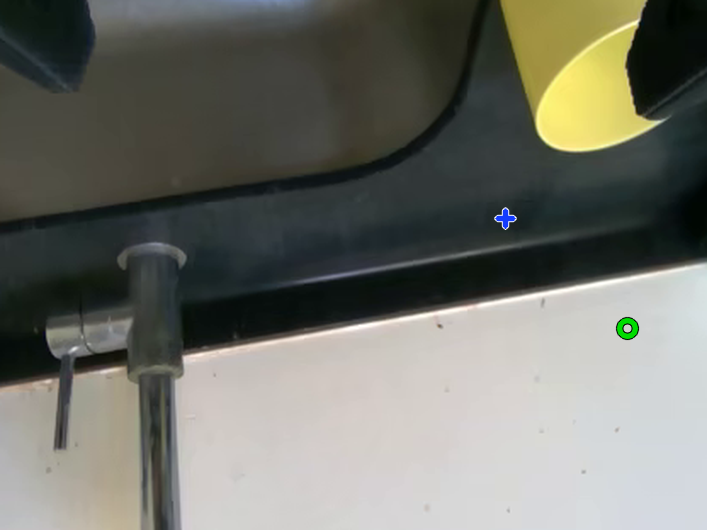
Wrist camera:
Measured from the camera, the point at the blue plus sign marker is four hundred seventy-three millimetres away.
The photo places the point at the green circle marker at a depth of five hundred fourteen millimetres.
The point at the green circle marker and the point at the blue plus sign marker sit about one hundred sixty-six millimetres from each other.
